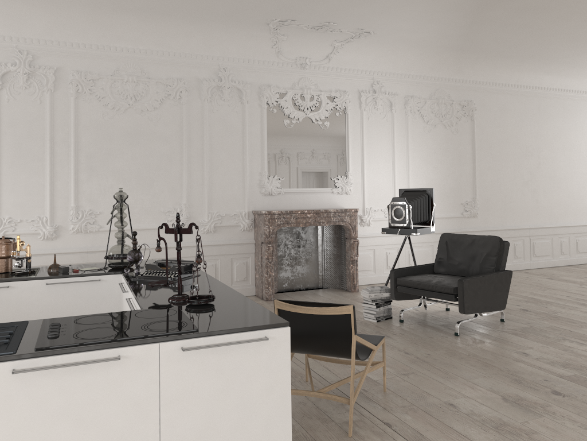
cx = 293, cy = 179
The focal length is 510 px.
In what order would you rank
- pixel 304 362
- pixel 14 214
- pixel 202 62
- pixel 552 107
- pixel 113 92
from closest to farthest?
pixel 304 362, pixel 14 214, pixel 113 92, pixel 202 62, pixel 552 107

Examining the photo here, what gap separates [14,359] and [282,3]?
530 cm

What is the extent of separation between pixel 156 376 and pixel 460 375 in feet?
9.37

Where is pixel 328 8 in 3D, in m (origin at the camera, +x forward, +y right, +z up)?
(6.45, 0.44, 2.17)

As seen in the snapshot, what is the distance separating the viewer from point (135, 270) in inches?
151

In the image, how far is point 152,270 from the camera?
11.9ft

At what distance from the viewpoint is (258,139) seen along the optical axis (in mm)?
7517

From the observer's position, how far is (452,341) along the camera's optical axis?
4.98 metres

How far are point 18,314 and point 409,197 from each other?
4.62m

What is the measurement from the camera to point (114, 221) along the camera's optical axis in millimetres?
6694

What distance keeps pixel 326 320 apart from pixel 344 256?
14.9 ft

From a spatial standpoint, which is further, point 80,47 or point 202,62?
point 202,62

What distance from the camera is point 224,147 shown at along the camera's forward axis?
7310 millimetres

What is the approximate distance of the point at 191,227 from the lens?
2.76 meters

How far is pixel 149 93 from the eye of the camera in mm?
6922

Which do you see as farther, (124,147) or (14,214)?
(124,147)

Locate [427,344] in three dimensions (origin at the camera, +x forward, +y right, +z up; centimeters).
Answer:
(490, 130, -159)

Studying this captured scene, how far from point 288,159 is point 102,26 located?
3138 mm

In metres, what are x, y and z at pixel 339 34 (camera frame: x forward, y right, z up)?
(7.50, 0.68, 2.15)

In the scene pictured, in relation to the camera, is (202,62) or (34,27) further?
(202,62)

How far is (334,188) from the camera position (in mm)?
7950

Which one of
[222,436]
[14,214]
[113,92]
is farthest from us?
[113,92]

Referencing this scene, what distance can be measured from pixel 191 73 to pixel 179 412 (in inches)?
225
